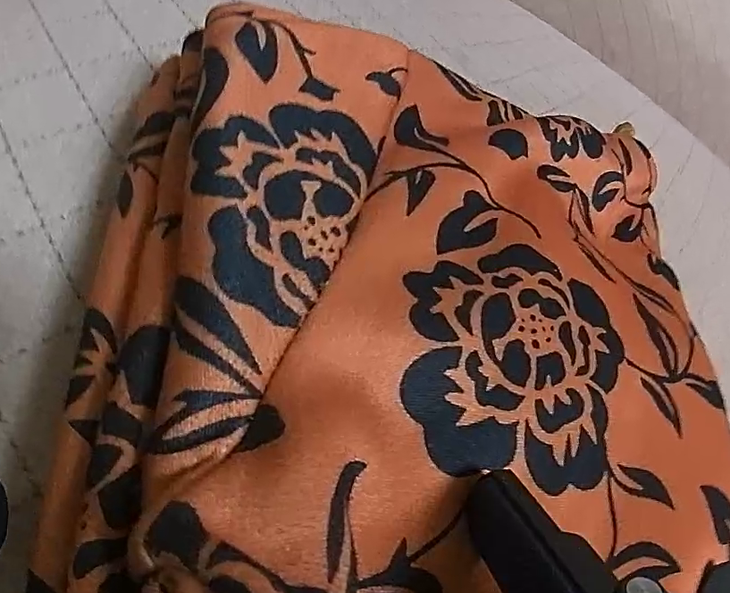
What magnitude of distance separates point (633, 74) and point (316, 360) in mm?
661

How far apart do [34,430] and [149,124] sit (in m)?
0.09

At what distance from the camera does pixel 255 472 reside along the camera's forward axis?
0.09m

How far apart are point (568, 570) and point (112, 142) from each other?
182 mm

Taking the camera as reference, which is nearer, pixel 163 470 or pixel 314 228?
pixel 163 470

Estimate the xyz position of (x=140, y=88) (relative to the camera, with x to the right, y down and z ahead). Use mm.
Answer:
(-84, -83, 191)

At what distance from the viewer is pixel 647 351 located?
0.551ft

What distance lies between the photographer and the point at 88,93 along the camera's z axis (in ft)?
0.58

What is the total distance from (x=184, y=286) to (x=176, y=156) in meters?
0.04

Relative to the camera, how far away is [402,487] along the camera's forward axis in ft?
0.34

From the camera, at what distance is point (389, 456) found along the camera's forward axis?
0.348 feet

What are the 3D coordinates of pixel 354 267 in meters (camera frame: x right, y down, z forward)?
(-0.002, -0.006, 0.123)

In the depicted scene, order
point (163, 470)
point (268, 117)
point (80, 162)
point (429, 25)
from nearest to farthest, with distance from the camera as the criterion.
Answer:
point (163, 470)
point (268, 117)
point (80, 162)
point (429, 25)

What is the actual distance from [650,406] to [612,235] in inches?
4.04

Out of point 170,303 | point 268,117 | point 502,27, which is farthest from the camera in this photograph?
point 502,27

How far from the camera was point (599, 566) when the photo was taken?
3.17 inches

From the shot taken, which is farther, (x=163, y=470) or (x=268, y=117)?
(x=268, y=117)

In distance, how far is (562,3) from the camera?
53.2 cm

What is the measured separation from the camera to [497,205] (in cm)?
16.5

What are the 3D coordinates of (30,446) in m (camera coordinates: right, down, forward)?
(-0.079, 0.036, 0.110)

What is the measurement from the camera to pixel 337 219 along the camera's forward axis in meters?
0.13

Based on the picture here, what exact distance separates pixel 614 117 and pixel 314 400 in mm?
454

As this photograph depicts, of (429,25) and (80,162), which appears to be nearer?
(80,162)
